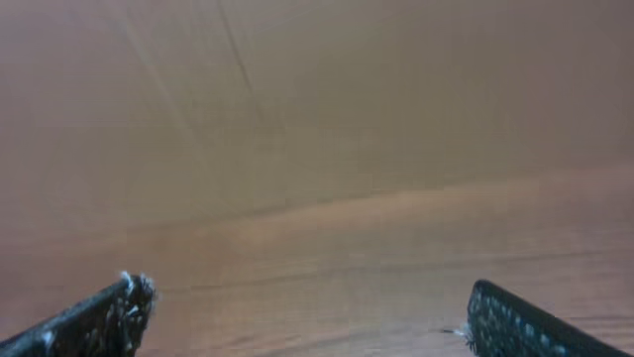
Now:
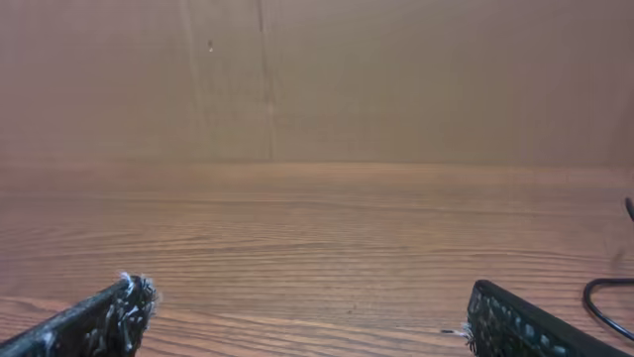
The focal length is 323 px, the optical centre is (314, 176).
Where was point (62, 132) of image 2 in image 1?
[80, 215]
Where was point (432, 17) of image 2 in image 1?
[439, 36]
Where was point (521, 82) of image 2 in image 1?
[554, 85]
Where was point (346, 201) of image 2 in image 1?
[379, 260]
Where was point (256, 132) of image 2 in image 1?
[268, 184]
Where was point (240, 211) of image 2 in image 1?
[275, 293]
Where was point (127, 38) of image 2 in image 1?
[110, 122]
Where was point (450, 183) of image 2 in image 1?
[485, 212]
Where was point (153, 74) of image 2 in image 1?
[148, 151]
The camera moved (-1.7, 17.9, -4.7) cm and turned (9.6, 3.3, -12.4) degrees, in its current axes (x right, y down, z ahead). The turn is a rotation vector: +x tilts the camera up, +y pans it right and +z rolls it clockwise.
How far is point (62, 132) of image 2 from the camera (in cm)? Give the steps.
In image 1: (80, 215)
Lens distortion: small
Corrected for the turn = (80, 215) rotated by (-9.6, -3.3, 12.4) degrees = (36, 216)
Shift in y = 216 - 132 = 84 px
Pixels from centre = 216 - 176 = 40 px
Depth = (focal length * move down - pixels from centre * move ahead) / shift = (323 * 17.9 - 40 * (-4.7)) / 84 = (5781.7 - (-188)) / 84 = 5969.7 / 84 = 71.1 cm
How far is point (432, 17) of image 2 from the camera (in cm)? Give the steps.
In image 1: (439, 36)
Lens distortion: small
Corrected for the turn = (439, 36) rotated by (-9.6, -3.3, 12.4) degrees = (432, 124)
Shift in y = 124 - 17 = 107 px
Pixels from centre = 124 - 176 = -52 px
Depth = (focal length * move down - pixels from centre * move ahead) / shift = (323 * 17.9 - (-52) * (-4.7)) / 107 = (5781.7 - 244.4) / 107 = 5537.3 / 107 = 51.8 cm
